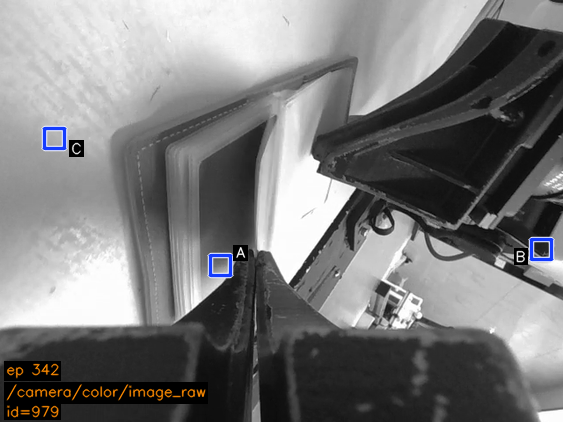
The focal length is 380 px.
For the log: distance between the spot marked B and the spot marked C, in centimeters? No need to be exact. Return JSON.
{"answer_cm": 39}
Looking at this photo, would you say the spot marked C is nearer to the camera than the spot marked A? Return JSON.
{"answer": true}
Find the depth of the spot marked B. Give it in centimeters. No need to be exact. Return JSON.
{"answer_cm": 35}
